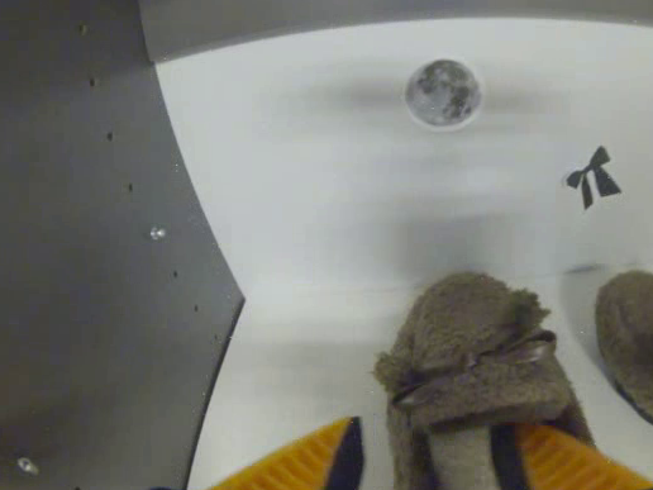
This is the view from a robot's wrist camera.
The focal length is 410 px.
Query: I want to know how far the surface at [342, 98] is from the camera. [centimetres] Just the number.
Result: 20.5
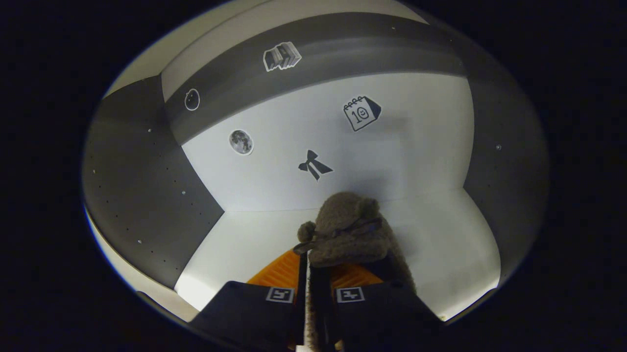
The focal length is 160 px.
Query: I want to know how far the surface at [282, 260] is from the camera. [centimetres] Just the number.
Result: 11.2
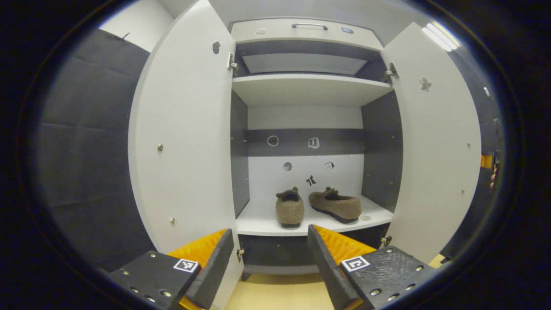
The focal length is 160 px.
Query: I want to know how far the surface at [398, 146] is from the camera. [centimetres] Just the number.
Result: 37.4
